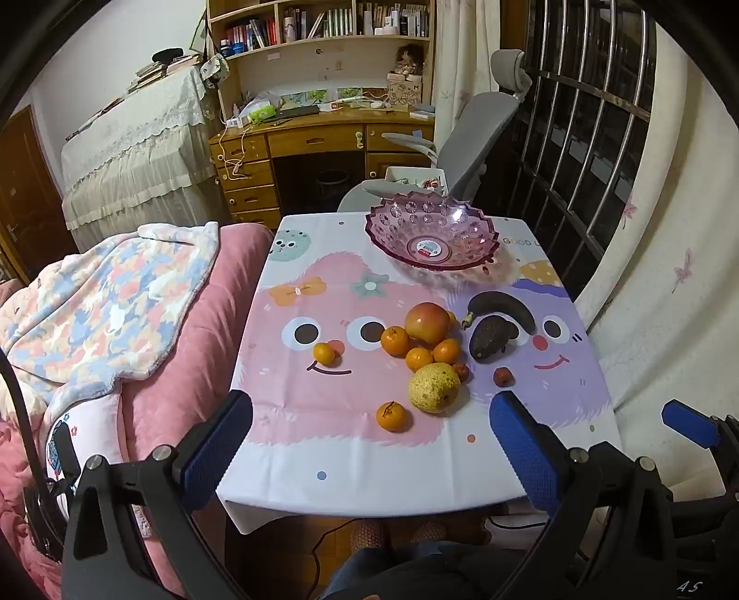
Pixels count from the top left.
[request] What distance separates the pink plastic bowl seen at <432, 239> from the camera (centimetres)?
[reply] The distance from the camera to the pink plastic bowl seen at <432, 239> comes out to 61.3 cm.
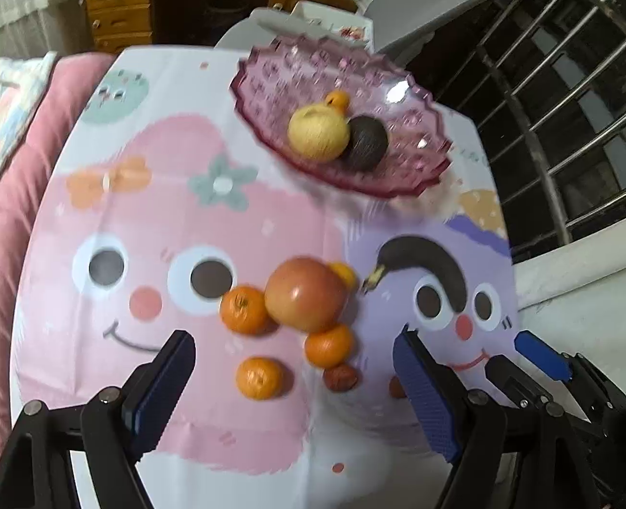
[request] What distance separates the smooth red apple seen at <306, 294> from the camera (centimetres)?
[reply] The distance from the camera to the smooth red apple seen at <306, 294> comes out to 22.1 cm.
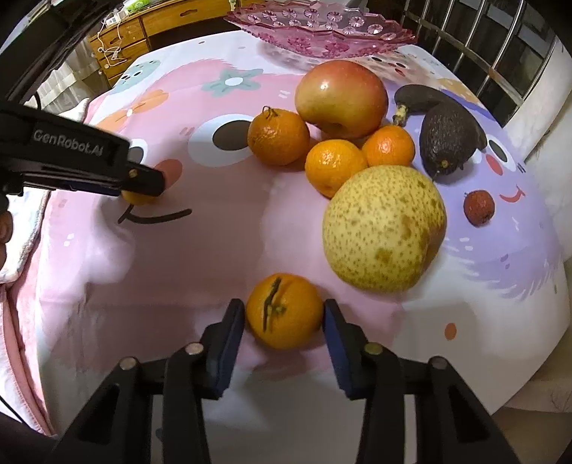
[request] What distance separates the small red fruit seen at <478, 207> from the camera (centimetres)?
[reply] The distance from the camera to the small red fruit seen at <478, 207> comes out to 13.9 cm.
